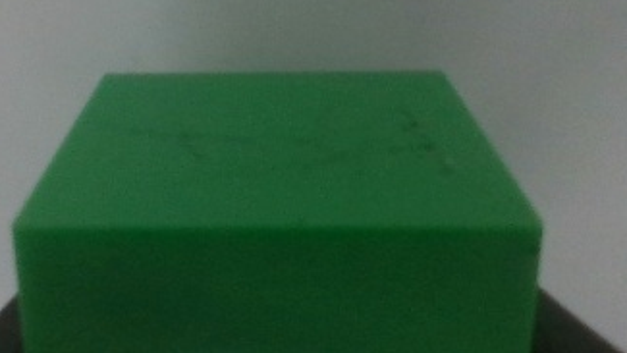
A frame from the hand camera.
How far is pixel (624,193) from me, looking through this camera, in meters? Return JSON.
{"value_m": 0.170}
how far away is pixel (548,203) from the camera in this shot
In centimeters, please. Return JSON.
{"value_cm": 16.8}
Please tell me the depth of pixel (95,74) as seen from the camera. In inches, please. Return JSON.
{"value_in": 6.1}
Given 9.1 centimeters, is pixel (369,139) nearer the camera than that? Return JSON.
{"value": false}
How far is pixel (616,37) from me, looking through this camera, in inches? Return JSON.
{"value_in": 6.2}
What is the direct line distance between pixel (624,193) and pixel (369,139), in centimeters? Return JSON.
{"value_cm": 7.6}
